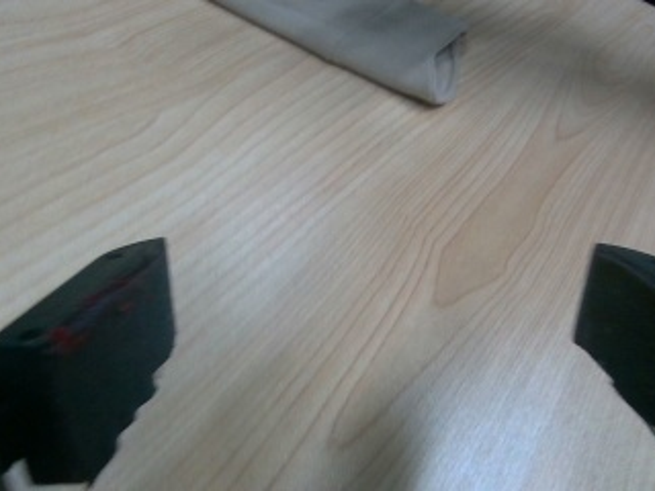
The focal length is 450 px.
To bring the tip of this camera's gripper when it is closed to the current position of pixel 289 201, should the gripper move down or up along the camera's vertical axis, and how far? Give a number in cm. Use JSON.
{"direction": "up", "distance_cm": 2.4}

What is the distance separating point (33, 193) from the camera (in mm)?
149

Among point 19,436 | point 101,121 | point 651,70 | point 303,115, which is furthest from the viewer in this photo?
point 651,70

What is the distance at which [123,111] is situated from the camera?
0.18 metres

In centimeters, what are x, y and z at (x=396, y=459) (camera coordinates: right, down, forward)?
(1.9, 5.8, 12.0)

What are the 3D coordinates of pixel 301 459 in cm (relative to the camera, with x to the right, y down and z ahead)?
(-0.7, 5.6, 11.6)

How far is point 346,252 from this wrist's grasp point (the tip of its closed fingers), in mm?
44

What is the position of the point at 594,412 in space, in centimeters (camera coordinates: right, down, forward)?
(8.4, 5.3, 13.7)

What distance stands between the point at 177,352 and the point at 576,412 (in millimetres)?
122

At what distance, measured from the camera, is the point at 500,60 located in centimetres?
25.5

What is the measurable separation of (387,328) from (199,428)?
0.06 meters

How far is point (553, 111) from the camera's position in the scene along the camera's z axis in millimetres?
233

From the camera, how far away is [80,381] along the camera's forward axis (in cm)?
6.2

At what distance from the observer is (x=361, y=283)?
0.15 metres

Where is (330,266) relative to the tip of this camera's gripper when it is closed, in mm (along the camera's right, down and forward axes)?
(-10, 0, 39)

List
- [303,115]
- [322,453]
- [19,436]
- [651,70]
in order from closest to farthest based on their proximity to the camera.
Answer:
[19,436] < [322,453] < [303,115] < [651,70]

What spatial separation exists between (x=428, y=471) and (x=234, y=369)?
0.06m

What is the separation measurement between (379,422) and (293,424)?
0.080ft

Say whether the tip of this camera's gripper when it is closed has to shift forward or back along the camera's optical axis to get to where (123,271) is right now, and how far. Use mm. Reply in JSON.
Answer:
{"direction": "back", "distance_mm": 39}

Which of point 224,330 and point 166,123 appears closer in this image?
point 224,330

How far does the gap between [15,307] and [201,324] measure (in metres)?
0.05

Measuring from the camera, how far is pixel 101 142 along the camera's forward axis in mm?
167

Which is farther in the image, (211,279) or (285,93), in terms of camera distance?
(285,93)

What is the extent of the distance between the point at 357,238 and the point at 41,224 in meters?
0.10

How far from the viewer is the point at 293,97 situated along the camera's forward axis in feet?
0.67

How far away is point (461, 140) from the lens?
207 mm

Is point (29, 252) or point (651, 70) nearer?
point (29, 252)
